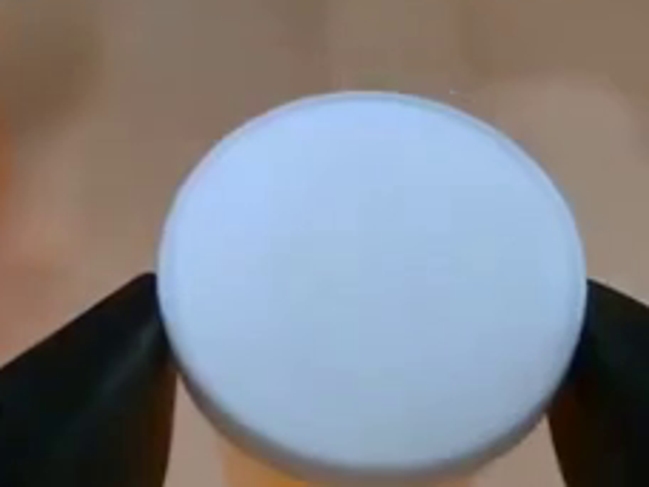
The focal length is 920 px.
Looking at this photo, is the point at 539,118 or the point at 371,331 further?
the point at 539,118

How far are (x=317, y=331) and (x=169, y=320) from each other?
1.6cm

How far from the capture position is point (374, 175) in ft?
0.356

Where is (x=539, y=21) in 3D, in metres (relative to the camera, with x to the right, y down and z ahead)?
(0.080, -0.084, 0.345)

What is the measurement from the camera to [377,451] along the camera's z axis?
9.2 cm

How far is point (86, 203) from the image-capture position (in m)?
0.306

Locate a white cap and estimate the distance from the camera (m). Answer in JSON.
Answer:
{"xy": [371, 280], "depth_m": 0.101}

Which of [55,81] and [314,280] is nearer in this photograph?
[314,280]

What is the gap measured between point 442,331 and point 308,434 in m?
0.018

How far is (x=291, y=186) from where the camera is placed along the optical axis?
10.8cm

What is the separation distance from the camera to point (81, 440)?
2.76 inches

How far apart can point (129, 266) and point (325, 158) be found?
7.47 inches

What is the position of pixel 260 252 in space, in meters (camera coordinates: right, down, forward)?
(-0.007, 0.001, 0.103)

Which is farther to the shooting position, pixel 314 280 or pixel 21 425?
pixel 314 280

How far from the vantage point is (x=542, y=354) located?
0.320ft

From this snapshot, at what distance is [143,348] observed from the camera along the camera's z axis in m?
0.086

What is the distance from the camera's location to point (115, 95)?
341 millimetres
